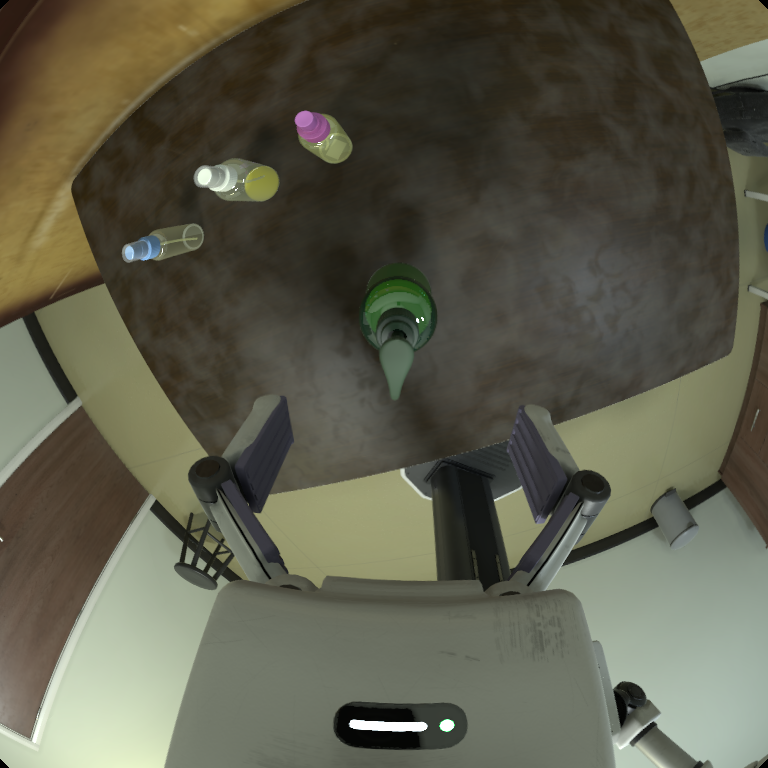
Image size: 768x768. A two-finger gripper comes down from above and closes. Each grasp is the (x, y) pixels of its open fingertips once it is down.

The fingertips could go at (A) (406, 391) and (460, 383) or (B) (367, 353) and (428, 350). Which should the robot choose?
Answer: B

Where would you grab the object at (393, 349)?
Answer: [[367, 352], [427, 352]]

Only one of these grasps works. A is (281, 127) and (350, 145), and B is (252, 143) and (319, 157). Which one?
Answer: A

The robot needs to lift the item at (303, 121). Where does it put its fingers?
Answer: [[288, 139], [344, 121]]

